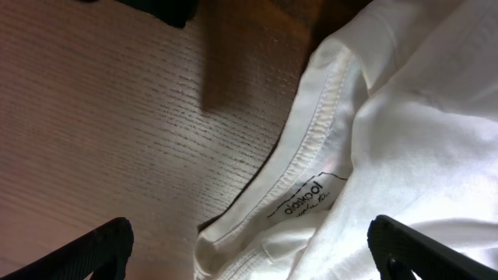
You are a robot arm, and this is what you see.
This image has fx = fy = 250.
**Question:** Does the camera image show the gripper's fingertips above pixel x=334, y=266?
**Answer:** Yes

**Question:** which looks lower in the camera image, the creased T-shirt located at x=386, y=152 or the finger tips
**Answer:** The finger tips

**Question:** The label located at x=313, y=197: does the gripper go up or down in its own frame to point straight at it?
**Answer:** Down

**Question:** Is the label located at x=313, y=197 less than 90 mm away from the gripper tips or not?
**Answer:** Yes

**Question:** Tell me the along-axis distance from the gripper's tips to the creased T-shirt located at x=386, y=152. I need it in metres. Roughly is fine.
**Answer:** Roughly 0.03 m

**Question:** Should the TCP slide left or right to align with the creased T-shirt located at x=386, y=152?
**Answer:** Right

